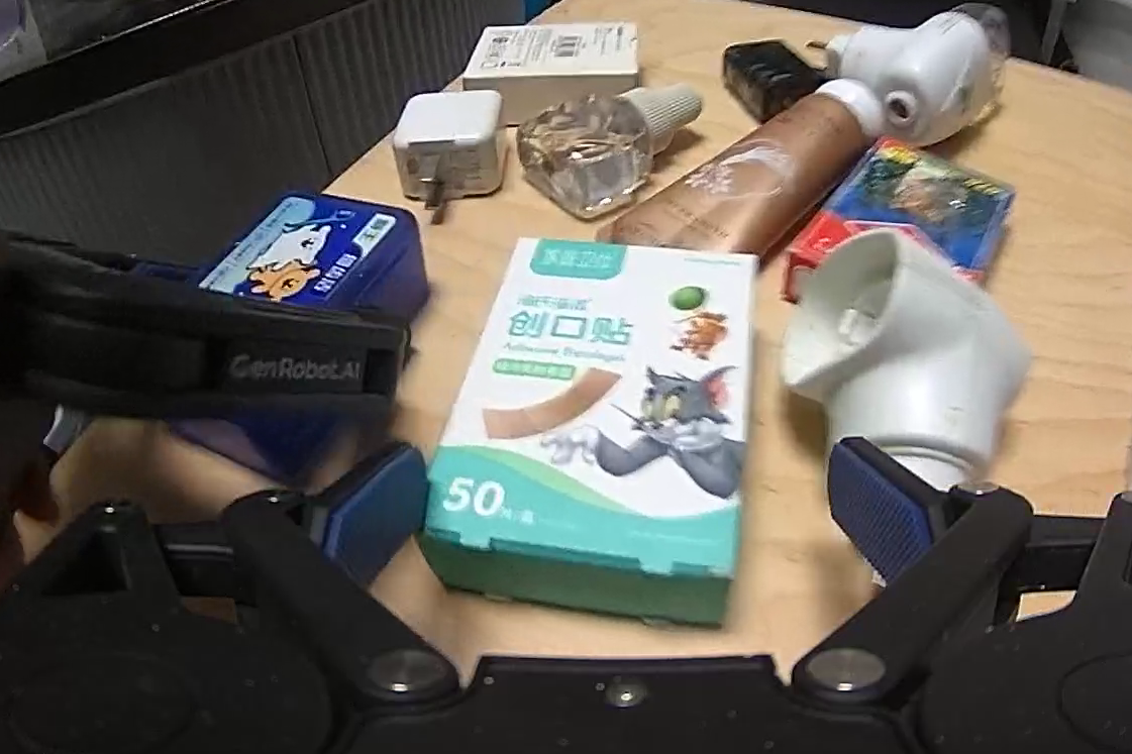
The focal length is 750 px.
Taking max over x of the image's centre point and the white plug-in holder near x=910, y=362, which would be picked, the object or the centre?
The object
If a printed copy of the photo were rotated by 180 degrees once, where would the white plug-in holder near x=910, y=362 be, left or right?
Left
